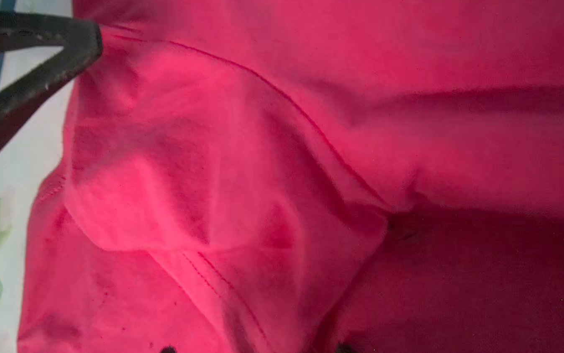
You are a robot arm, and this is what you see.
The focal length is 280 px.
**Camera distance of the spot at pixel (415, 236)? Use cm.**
9.4 cm

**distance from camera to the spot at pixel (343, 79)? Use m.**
0.109 m

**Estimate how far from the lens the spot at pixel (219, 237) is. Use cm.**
11.5 cm

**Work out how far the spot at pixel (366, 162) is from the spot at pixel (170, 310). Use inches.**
4.5 in

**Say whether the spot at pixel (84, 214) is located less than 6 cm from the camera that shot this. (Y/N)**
N

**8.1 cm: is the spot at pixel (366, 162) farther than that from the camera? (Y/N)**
Y

